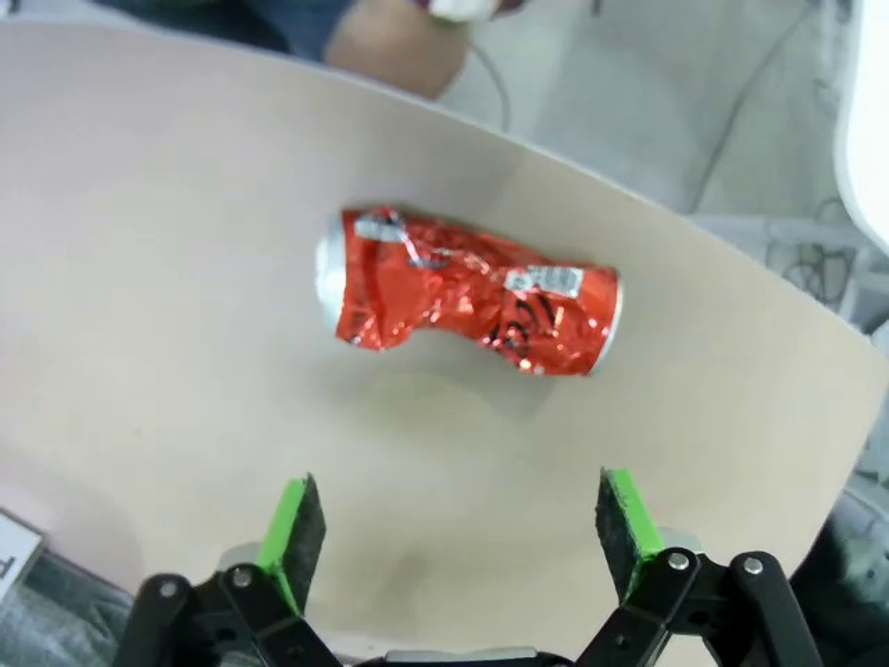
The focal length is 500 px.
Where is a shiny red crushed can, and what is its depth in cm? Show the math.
Position in the image: (472, 292)
Endpoints: (315, 265), (616, 325)
Apparent size = √((616 - 315)² + (325 - 265)²) = 307 px
Actual size ≈ 12.2 cm
Depth = focal length · actual size / apparent size = 500 · 12.2 / 307 = 19.9 cm
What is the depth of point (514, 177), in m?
0.230
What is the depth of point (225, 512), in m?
0.255
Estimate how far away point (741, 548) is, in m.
0.288
